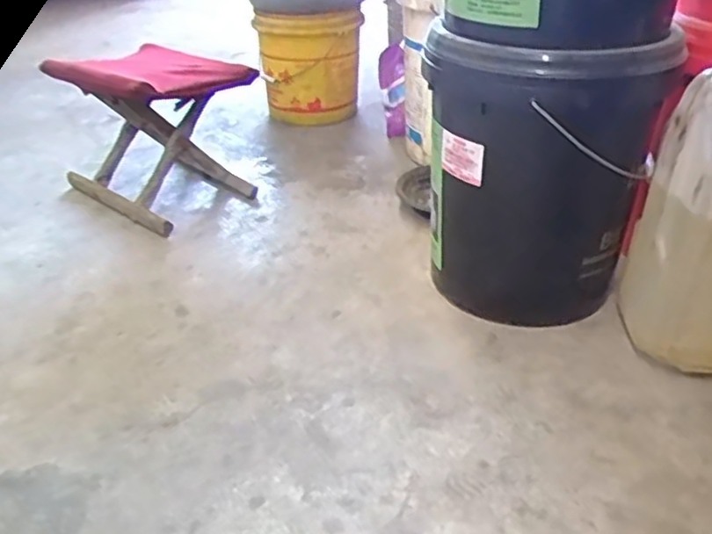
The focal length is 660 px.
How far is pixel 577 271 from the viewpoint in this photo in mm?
862

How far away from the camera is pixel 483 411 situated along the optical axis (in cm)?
77.4

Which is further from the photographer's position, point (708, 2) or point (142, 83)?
point (142, 83)

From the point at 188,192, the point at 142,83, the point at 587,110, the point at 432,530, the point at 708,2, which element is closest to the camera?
the point at 432,530

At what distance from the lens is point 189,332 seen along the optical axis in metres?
0.917

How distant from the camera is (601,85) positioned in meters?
0.719

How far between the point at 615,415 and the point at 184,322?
0.581 metres

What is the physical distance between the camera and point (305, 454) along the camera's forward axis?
0.722 m

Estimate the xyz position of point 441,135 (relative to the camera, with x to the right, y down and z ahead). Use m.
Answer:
(0.113, -0.173, 0.861)

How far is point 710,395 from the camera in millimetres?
794

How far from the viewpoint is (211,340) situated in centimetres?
89.5

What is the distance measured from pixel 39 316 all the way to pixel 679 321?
847 millimetres

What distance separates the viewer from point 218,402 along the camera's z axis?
792 mm

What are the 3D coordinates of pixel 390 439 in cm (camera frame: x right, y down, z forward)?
(3.9, 19.5, 74.0)

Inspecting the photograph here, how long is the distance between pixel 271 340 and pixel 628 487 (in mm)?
469

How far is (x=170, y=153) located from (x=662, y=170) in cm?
84.3

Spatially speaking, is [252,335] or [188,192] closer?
[252,335]

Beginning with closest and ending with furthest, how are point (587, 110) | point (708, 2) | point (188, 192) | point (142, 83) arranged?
point (587, 110)
point (708, 2)
point (142, 83)
point (188, 192)

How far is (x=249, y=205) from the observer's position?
1.243m

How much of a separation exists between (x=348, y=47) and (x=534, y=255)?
0.917m

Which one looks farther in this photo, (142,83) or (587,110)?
(142,83)

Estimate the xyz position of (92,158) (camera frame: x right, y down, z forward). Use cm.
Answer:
(-64.3, -26.5, 160.0)

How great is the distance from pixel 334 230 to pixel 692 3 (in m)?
0.631
